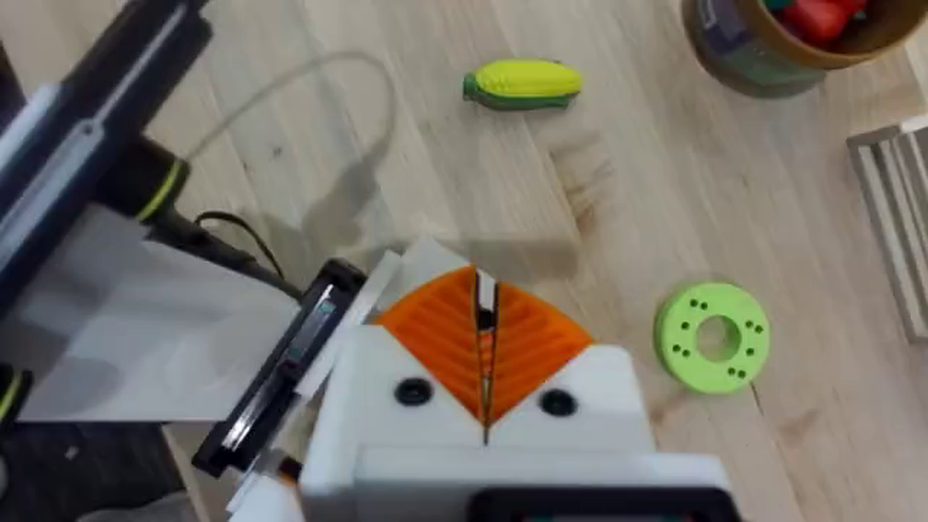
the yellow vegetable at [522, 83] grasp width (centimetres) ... 3.7
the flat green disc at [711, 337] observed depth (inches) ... 17.1
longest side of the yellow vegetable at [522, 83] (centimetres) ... 9.2
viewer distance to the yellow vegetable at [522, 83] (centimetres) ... 39.2
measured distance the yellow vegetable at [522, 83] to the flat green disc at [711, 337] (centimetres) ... 25.5
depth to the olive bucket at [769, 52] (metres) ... 0.364
